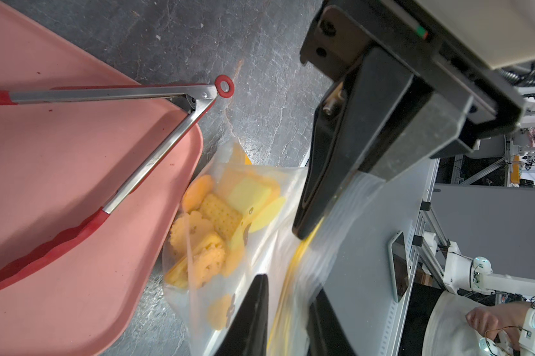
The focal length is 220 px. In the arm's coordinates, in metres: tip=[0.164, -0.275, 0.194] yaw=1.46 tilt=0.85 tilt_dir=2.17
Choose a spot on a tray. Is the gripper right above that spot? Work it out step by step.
Tray: pixel (57, 178)
Spot straight below the gripper: (285, 287)
Error right in the picture: about -0.088 m
Error up in the picture: about 0.044 m
Picture right, in the arm's axes = (cos(yaw), sin(yaw)) = (cos(1.46), sin(1.46)) = (0.111, 0.994)
Picture up, in the arm's axes = (-sin(yaw), cos(yaw)) = (-0.994, 0.111)
Move = error right * picture right + error up * picture up = -0.088 * (0.111, 0.994) + 0.044 * (-0.994, 0.111) = (-0.054, -0.083) m
Target = tip + move = (0.164, -0.275) + (-0.054, -0.083) = (0.110, -0.358) m
Distance to move = sqrt((-0.054)^2 + (-0.083)^2) = 0.099 m
Lined up (within 0.02 m)? 0.099 >= 0.02, so no
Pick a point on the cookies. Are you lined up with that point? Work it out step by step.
Cookies: pixel (201, 232)
Spot straight below the gripper: (285, 287)
Error right in the picture: about 0.010 m (as if seen from straight overhead; perspective puts the point's pixel left of the landing spot)
Error up in the picture: about -0.003 m
Picture right, in the arm's axes = (cos(yaw), sin(yaw)) = (cos(1.46), sin(1.46)) = (0.111, 0.994)
Picture up, in the arm's axes = (-sin(yaw), cos(yaw)) = (-0.994, 0.111)
Move = error right * picture right + error up * picture up = 0.010 * (0.111, 0.994) + (-0.003) * (-0.994, 0.111) = (0.004, 0.010) m
Target = tip + move = (0.164, -0.275) + (0.004, 0.010) = (0.168, -0.265) m
Distance to move = sqrt(0.004^2 + 0.010^2) = 0.011 m
Lined up (within 0.02 m)? 0.011 < 0.02, so yes
